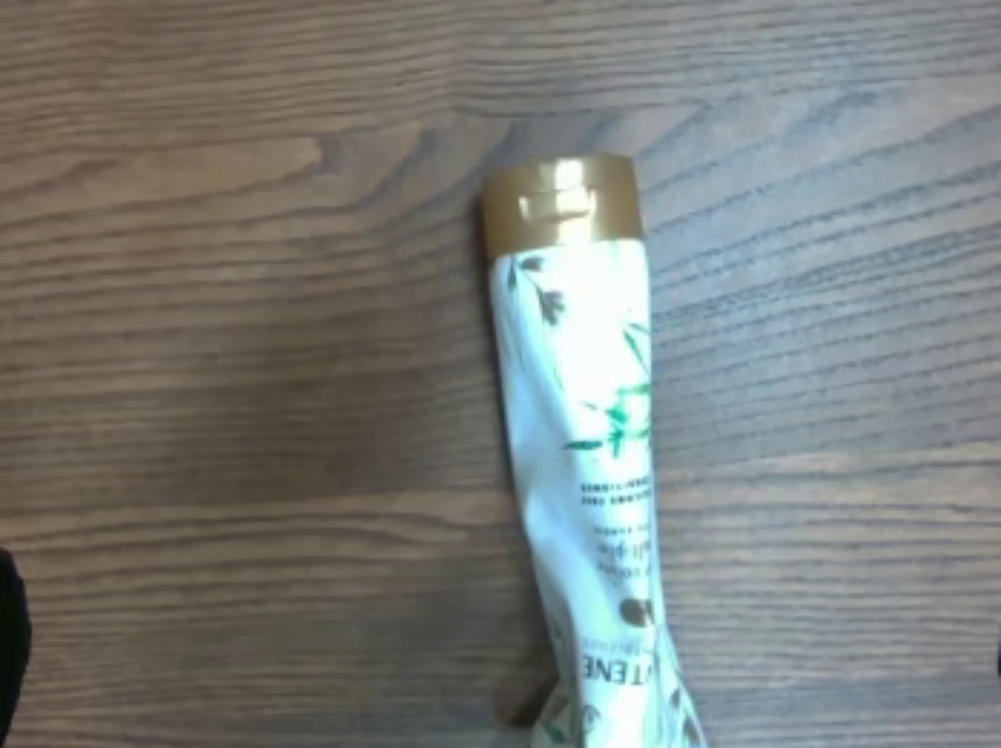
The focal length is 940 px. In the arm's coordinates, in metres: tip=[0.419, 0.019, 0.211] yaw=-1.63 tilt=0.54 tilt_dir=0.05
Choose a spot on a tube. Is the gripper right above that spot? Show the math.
Tube: at (618, 732)
Where the gripper would land: (533, 440)
Gap right in the image: about 0.024 m
Gap up in the image: about -0.077 m
Image right, in the arm's axes = (cos(yaw), sin(yaw)) = (cos(-1.63), sin(-1.63)) = (-0.059, -0.998)
Image up, in the arm's axes = (-sin(yaw), cos(yaw)) = (0.998, -0.059)
Move = gap right * image right + gap up * image up = 0.024 * (-0.059, -0.998) + (-0.077) * (0.998, -0.059) = (-0.078, -0.019) m
New position = tip + move = (0.419, 0.019) + (-0.078, -0.019) = (0.341, 0.000) m
Distance to move = sqrt((-0.078)^2 + (-0.019)^2) = 0.080 m
Lined up (within 0.02 m)? 0.080 >= 0.02, so no
